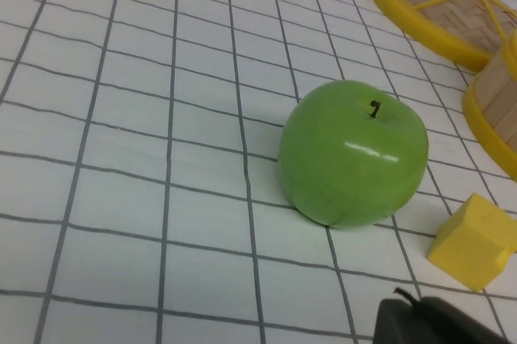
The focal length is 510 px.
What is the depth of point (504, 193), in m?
0.38
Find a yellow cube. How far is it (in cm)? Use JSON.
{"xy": [477, 241], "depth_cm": 27.7}
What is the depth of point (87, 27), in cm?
35.8
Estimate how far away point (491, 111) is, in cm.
41.2
